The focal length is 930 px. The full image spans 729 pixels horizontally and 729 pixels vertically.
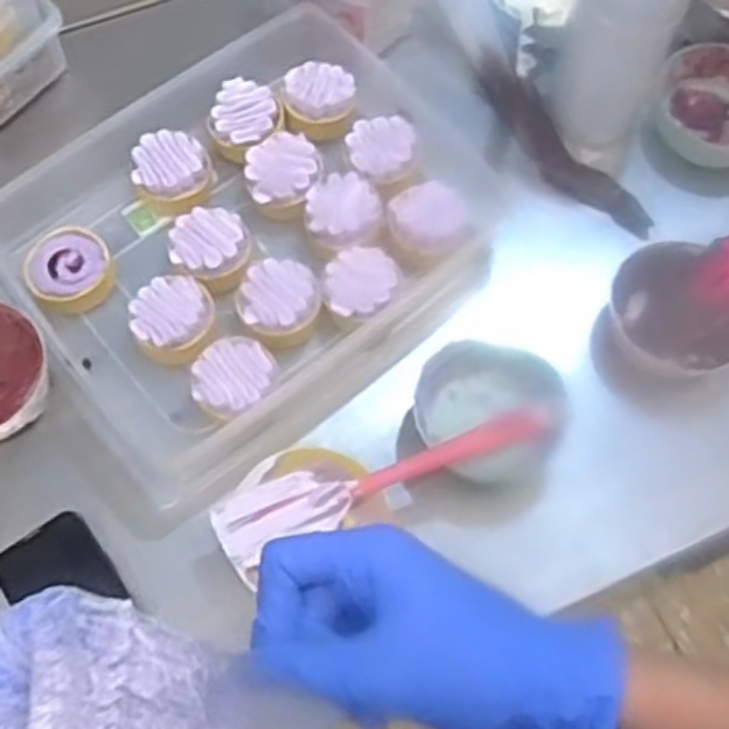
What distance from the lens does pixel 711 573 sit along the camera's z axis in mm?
1430

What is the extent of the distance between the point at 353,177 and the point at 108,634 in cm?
56.6

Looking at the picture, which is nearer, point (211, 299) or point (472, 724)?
point (472, 724)

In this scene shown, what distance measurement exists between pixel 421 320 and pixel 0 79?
42.3 cm

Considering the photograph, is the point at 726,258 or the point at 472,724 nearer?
the point at 472,724

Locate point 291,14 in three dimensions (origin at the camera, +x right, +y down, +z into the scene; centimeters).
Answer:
(-6.5, -31.0, 81.5)

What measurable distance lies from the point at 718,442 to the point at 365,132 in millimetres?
384

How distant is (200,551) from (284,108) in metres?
0.385

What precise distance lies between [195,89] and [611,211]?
378 mm

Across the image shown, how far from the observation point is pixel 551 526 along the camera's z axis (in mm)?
744

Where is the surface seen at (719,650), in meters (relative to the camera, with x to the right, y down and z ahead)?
(0.522, 0.419, 1.388)

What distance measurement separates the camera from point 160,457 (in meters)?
0.716

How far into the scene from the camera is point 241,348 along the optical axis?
0.721 meters

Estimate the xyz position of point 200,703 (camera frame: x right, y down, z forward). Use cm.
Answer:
(-4.8, 9.8, 27.5)

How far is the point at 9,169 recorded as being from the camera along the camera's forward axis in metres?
0.871

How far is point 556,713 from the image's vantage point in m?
0.321

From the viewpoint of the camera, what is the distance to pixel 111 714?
0.821 feet

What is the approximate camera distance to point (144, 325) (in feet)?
2.391

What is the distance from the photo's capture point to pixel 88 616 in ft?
0.882

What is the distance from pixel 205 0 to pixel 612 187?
16.59 inches
